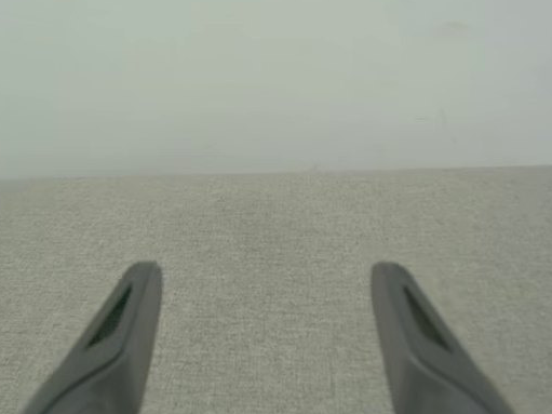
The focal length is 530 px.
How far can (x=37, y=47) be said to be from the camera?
591mm

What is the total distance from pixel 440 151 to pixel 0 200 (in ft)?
1.555

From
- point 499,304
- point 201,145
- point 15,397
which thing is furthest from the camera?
point 201,145

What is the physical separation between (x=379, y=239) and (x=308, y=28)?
301mm

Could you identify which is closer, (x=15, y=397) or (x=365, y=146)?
(x=15, y=397)

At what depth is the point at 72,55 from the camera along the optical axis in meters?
0.594

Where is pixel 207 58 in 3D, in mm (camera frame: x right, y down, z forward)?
(-75, -162, 592)

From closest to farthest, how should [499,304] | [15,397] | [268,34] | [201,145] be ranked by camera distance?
[15,397] → [499,304] → [268,34] → [201,145]

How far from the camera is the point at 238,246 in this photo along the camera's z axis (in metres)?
0.357

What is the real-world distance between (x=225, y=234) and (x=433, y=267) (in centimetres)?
14.1

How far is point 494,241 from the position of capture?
1.163 ft

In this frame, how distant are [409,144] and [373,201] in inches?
9.82

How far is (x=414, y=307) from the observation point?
96 millimetres

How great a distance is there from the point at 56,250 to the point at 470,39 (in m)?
0.462

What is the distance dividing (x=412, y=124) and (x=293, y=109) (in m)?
0.138

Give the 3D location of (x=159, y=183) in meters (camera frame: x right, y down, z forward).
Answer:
(-0.102, -0.021, 0.463)

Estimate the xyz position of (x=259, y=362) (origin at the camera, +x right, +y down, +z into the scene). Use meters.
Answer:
(-0.008, 0.080, 0.267)

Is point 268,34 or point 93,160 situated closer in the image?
point 268,34

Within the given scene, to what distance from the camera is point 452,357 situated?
0.275 feet

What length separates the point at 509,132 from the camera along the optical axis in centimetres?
62.2

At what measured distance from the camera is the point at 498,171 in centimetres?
45.4

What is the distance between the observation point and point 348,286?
12.45 inches

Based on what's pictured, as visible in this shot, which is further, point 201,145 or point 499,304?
point 201,145
